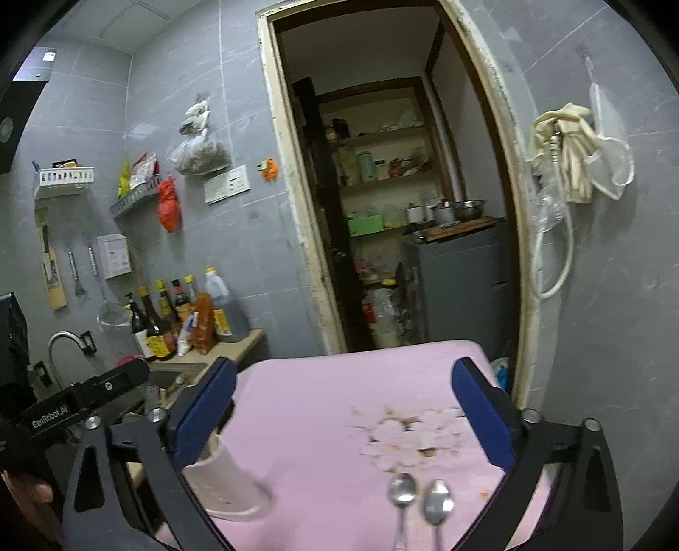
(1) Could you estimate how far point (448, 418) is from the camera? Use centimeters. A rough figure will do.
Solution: It's roughly 34 centimeters from the lens.
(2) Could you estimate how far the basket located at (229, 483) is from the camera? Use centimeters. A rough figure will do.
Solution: It's roughly 20 centimeters from the lens.
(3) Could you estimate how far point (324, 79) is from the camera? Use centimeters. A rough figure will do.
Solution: It's roughly 162 centimeters from the lens.
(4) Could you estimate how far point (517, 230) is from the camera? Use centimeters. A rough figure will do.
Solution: It's roughly 72 centimeters from the lens.
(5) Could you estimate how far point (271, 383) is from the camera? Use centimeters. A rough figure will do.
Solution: It's roughly 49 centimeters from the lens.
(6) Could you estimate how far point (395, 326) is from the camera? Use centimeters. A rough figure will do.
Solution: It's roughly 177 centimeters from the lens.
